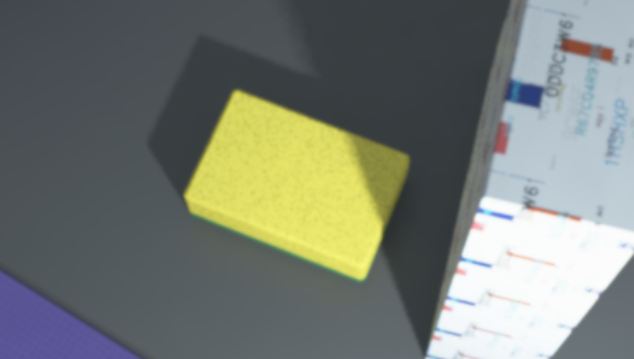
The estimated depth of the sponge near (297, 185) from the camera is 0.740 m.
distance from the sponge near (297, 185) to the box near (577, 78) is roughly 0.284 m
The distance between the lens and the box near (577, 78) is 0.480 m.
The vector from the spot at (305, 214) to the spot at (318, 202) has a length of 0.010 m.
As the crow flies, the spot at (281, 168) to the spot at (258, 117) is 0.033 m.
A string stretched from the spot at (213, 145) to the spot at (258, 186) would measure 0.035 m.
